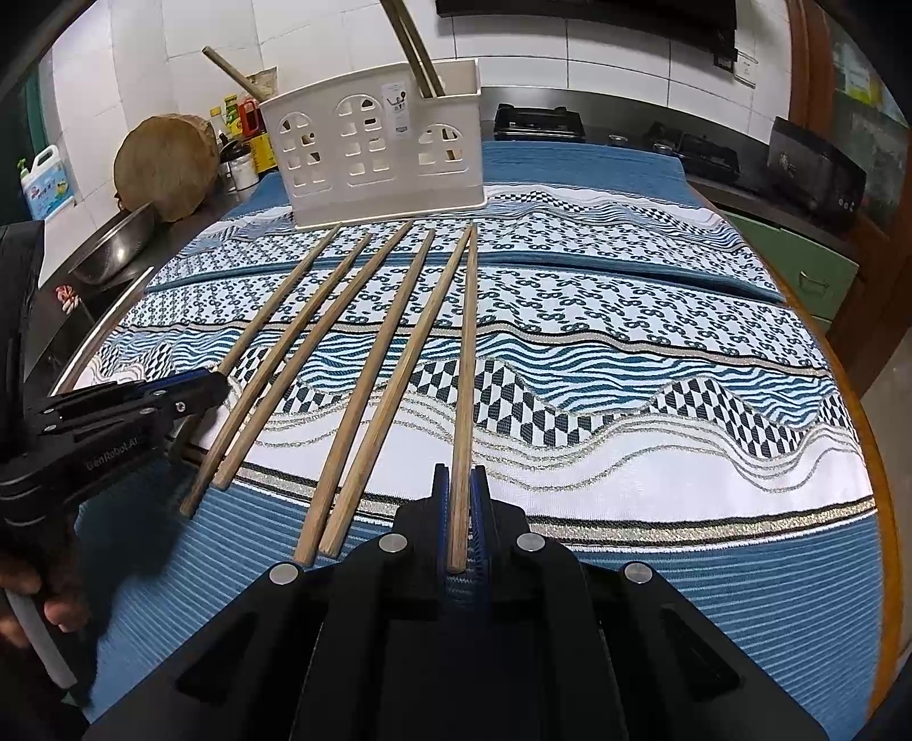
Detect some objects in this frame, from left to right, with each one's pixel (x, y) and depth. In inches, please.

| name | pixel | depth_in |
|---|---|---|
| white plastic basket | [363, 145] | 9.3 |
| gas stove | [700, 157] | 22.1 |

